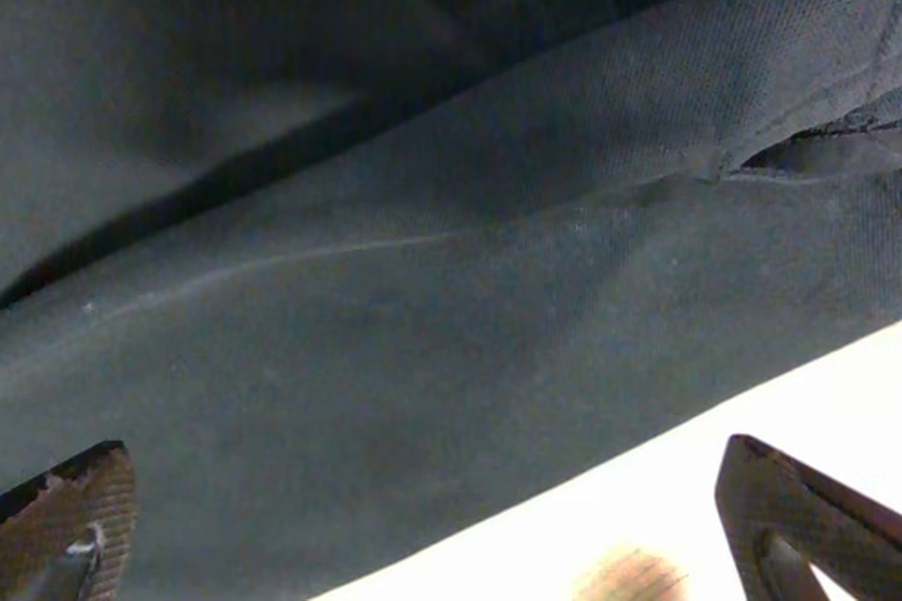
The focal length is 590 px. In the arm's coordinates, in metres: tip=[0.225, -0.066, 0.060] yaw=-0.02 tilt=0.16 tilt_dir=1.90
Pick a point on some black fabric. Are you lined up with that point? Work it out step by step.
Black fabric: at (367, 354)
Where the gripper would land: (436, 323)
Gap right in the picture: about -0.020 m
Gap up in the picture: about -0.010 m
Picture right, in the arm's axes = (cos(yaw), sin(yaw)) = (cos(-0.02), sin(-0.02)) = (1.000, -0.020)
Picture up, in the arm's axes = (-sin(yaw), cos(yaw)) = (0.020, 1.000)
Move = gap right * picture right + gap up * picture up = -0.020 * (1.000, -0.020) + (-0.010) * (0.020, 1.000) = (-0.020, -0.010) m
Goal = tip + move = (0.225, -0.066) + (-0.020, -0.010) = (0.205, -0.076) m
Length of the move = sqrt((-0.020)^2 + (-0.010)^2) = 0.022 m
Lined up (within 0.02 m)? 0.022 >= 0.02, so no
